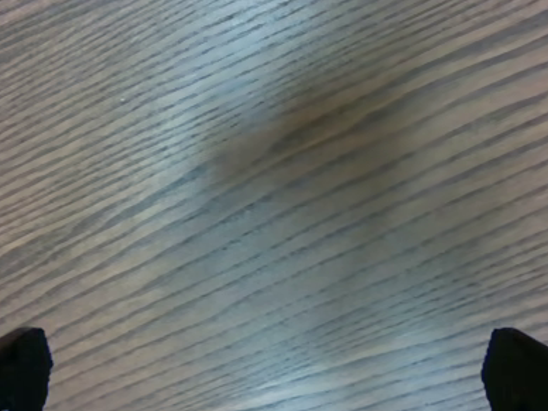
the spot at (400, 315) compared to the spot at (444, 81), nearer ... the spot at (444, 81)
the spot at (24, 376)/the spot at (286, 261) closer to camera ... the spot at (24, 376)
the spot at (304, 386) z-depth ... 24.3cm
the spot at (514, 141) compared to the spot at (180, 314), nearer ... the spot at (514, 141)
